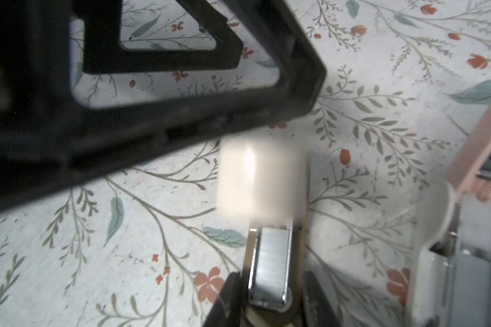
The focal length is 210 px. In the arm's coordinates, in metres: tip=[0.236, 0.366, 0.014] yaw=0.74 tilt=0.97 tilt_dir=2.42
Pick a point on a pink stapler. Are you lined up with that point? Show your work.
Pink stapler: at (467, 275)
Spot straight below the gripper: (272, 284)
Error right in the image ≈ 0.074 m
Error up in the image ≈ 0.002 m
Image right, in the arm's axes = (cos(yaw), sin(yaw)) = (cos(0.74), sin(0.74)) = (0.738, 0.674)
Image up, in the arm's axes = (-sin(yaw), cos(yaw)) = (-0.674, 0.738)
Move = error right × image right + error up × image up = 0.074 × (0.738, 0.674) + 0.002 × (-0.674, 0.738) = (0.053, 0.051) m
New position = tip + move = (0.236, 0.366) + (0.053, 0.051) = (0.289, 0.417) m
Length of the move = √(0.053² + 0.051²) = 0.074 m
Lined up (within 0.02 m)? 0.074 ≥ 0.02, so no
